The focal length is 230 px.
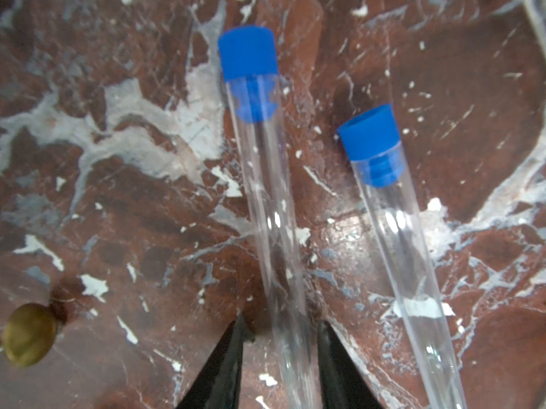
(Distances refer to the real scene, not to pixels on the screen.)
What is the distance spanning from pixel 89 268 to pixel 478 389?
181 millimetres

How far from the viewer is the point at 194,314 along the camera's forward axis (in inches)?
3.75

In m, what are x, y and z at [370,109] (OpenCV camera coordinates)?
(0.032, -0.030, 0.075)

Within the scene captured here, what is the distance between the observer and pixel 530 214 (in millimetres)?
85

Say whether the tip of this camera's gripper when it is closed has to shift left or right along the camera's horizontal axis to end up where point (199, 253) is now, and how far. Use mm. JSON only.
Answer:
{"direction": "left", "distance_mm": 30}

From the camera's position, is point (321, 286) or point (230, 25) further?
point (321, 286)

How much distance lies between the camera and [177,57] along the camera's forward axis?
0.071 metres

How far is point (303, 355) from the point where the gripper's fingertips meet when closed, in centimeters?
1.4

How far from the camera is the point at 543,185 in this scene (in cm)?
8.2

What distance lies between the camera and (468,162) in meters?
0.079

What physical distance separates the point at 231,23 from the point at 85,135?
58 millimetres

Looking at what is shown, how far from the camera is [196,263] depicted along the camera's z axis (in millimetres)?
89

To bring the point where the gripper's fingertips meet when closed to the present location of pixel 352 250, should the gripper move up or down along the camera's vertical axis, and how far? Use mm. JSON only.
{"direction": "up", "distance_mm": 34}

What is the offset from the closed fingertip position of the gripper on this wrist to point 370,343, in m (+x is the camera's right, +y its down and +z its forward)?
(0.041, 0.007, 0.006)

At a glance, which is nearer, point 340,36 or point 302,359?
point 340,36

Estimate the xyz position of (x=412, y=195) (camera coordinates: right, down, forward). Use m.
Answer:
(0.051, -0.003, 0.082)

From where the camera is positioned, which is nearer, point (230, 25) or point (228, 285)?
point (230, 25)

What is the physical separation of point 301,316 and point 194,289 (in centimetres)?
4.4

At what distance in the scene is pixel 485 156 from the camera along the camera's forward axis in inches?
3.11

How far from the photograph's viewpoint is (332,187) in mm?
82

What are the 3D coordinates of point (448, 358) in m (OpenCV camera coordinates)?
(0.081, 0.066, 0.102)

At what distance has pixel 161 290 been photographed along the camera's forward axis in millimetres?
92

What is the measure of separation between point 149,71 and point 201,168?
3.1cm

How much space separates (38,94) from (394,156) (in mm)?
112

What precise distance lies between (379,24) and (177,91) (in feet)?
0.214
